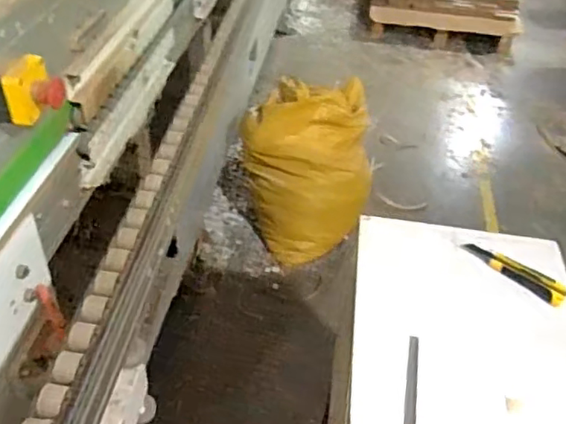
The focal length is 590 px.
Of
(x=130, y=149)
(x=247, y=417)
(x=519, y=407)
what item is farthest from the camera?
(x=247, y=417)

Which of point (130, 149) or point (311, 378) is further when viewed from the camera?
point (311, 378)

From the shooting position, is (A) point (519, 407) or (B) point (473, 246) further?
(B) point (473, 246)

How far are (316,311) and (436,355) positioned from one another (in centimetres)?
117.3

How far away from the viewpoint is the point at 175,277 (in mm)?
1705

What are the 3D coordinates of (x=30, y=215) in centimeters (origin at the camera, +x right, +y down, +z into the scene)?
(-36.2, 0.5, 83.1)

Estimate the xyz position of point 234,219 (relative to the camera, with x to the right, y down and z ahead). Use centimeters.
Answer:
(-18.8, 3.1, 229.1)

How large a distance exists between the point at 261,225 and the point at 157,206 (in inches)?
52.27

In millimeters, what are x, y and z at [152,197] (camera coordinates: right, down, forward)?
(-194, -22, 868)

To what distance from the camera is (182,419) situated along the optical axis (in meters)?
1.457

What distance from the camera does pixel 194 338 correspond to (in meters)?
1.636

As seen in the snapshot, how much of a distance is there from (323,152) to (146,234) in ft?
4.184

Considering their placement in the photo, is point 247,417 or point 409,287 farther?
point 247,417

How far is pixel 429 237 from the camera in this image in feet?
3.437

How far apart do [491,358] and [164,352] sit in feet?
3.157

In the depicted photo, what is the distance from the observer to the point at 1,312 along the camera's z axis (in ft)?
2.562

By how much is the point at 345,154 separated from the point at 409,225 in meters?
1.000

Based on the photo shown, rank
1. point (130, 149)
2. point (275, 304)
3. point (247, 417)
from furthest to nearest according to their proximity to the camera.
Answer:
point (275, 304) → point (247, 417) → point (130, 149)

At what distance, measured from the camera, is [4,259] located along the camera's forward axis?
0.763 m

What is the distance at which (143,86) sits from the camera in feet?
3.929

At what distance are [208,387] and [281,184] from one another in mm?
826

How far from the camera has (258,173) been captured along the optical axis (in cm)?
209.6

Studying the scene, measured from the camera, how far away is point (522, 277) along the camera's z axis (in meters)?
1.002
